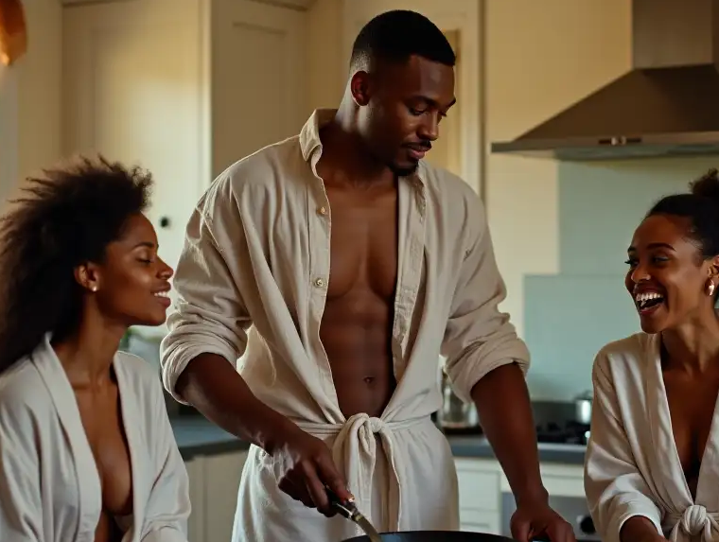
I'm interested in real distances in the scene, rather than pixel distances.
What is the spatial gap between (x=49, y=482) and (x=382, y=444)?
0.66m

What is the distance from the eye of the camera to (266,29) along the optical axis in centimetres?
509

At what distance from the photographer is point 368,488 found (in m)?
2.60

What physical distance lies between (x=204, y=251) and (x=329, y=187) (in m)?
0.26

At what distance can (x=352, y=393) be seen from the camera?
2.67 m

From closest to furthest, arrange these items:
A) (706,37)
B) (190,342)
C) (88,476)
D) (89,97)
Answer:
(88,476) → (190,342) → (706,37) → (89,97)

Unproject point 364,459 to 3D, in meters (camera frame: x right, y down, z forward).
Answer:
(0.01, 0.33, 2.60)

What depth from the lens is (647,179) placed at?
464 centimetres

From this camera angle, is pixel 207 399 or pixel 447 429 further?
pixel 447 429

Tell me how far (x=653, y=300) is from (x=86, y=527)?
1.07 metres

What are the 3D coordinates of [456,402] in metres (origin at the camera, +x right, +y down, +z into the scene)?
(0.31, 0.42, 4.69)

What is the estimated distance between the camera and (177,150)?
4.96 metres

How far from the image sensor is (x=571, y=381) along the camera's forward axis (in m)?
4.78

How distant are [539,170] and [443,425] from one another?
89cm

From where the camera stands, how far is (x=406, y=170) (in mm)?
2645

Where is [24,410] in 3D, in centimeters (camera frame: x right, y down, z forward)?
(-49, 20, 218)

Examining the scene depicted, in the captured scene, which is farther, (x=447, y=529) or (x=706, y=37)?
(x=706, y=37)

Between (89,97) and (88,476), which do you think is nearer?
(88,476)

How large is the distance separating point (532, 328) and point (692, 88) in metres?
1.01

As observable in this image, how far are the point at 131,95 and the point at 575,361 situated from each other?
5.74 feet

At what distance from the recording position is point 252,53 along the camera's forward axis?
198 inches

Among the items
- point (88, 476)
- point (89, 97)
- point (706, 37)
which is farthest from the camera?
point (89, 97)

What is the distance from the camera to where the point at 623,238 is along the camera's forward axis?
468cm
